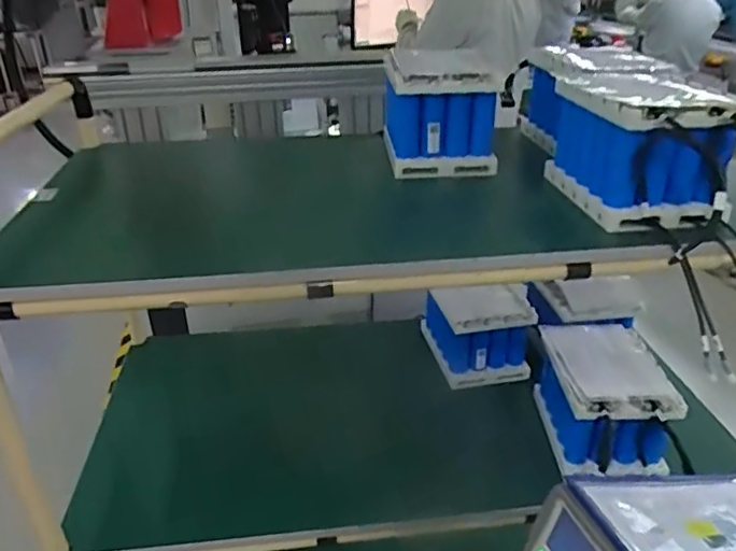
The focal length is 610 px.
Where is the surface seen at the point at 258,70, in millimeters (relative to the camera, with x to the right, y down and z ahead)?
(-244, -457, 1359)

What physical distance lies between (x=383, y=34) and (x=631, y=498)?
198.0 centimetres

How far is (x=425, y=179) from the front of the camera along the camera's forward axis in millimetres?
1023

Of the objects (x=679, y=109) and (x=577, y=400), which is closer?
(x=679, y=109)

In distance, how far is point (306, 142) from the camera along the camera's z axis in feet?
4.066

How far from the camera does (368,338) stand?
1431mm

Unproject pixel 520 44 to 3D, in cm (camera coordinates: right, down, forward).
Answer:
(47.4, -71.9, 189.6)

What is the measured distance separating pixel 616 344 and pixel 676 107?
0.494 meters

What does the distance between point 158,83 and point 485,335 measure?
2.962 feet

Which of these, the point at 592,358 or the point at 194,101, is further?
the point at 194,101

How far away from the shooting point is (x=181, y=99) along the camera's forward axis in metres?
1.394

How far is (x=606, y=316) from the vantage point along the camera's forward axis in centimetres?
119.5

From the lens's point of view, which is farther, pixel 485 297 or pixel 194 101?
pixel 194 101

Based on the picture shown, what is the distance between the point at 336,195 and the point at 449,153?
1.242ft

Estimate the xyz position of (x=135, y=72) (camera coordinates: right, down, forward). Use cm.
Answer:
(-51.7, -45.0, 135.1)

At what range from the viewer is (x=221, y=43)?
1.773 meters

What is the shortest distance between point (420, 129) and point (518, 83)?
38.2cm

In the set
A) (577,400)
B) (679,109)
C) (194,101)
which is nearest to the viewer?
(679,109)

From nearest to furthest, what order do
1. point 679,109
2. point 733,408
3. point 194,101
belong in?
point 679,109, point 733,408, point 194,101

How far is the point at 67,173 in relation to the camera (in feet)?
3.554

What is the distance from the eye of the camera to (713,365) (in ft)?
2.333

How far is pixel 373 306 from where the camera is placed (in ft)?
5.375

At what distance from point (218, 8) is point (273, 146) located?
2.009 feet
